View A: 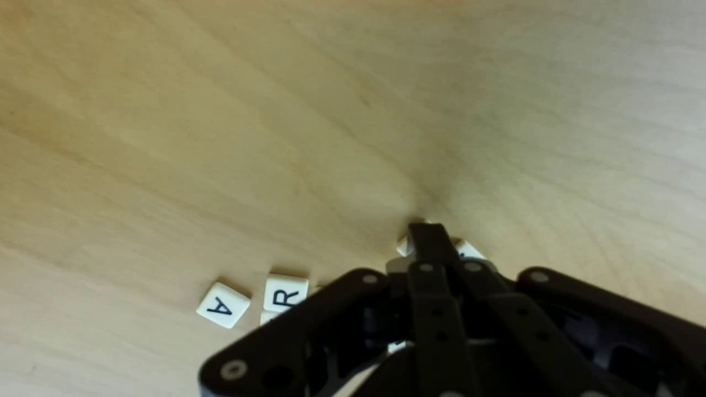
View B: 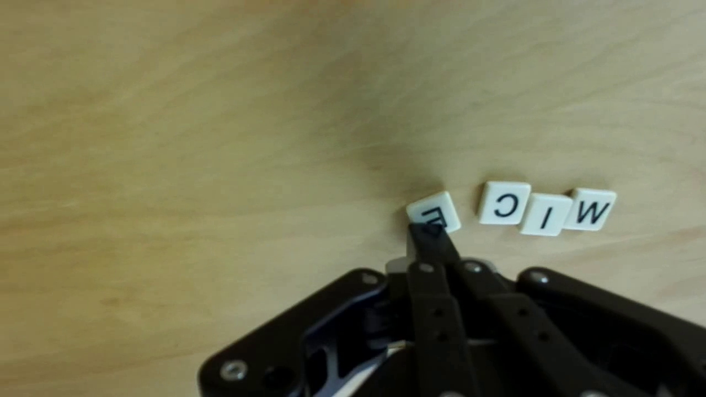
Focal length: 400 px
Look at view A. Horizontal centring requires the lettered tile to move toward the right.
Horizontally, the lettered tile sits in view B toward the right.
